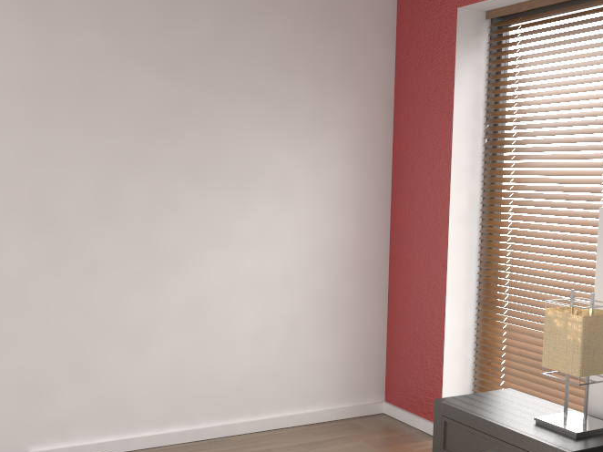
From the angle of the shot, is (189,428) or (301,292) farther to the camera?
(301,292)

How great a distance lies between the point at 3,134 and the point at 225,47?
1098mm

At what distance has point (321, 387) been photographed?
4245mm

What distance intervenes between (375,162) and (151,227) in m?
1.27

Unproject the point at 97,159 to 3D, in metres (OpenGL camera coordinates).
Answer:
(-0.91, 0.29, -3.61)

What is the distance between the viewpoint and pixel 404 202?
14.0ft

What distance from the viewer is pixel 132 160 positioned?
3.69 m

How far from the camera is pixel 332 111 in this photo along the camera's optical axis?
164 inches

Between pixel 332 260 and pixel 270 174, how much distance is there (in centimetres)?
57

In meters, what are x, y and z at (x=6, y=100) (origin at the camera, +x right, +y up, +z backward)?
(-1.23, 0.52, -3.42)

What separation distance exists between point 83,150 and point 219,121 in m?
0.67

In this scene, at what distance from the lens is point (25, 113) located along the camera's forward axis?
11.3ft

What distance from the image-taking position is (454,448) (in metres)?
3.08

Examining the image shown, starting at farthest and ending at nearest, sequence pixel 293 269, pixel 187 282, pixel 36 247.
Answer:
pixel 293 269, pixel 187 282, pixel 36 247

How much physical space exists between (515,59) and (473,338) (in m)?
1.37

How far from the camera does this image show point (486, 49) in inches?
157

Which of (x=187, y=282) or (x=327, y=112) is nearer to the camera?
(x=187, y=282)

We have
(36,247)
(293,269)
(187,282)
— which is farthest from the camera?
(293,269)

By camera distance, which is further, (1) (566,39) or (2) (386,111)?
(2) (386,111)

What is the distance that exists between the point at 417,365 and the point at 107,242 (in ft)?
5.58

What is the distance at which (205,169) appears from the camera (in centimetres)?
386

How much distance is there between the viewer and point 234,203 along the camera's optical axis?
3942mm

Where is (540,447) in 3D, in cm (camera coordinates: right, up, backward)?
(81, -75, -267)
